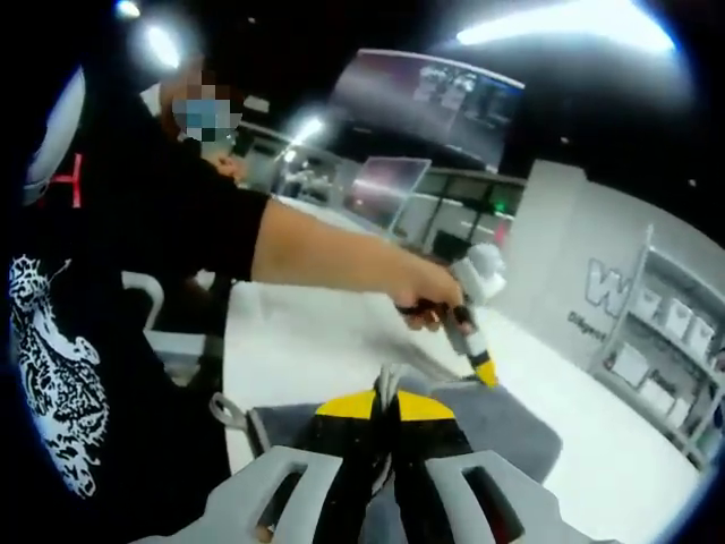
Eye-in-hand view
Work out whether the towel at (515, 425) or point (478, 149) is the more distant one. Point (478, 149)
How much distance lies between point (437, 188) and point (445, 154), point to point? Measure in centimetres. 415.3cm
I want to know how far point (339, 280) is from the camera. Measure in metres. 0.291m
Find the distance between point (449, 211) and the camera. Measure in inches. 162.3in
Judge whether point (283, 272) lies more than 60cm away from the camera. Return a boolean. False
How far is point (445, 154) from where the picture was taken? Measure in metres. 0.584m
